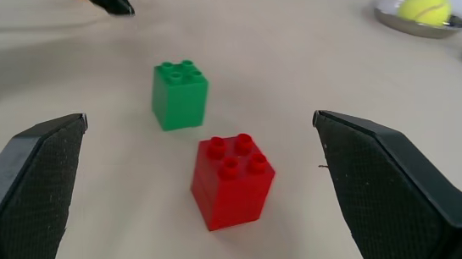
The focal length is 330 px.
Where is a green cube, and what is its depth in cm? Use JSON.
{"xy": [180, 86], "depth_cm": 23.7}
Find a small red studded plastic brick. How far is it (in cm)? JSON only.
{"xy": [234, 175], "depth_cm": 16.4}
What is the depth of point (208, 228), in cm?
18.5
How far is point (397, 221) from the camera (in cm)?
6.6
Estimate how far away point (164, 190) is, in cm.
20.8
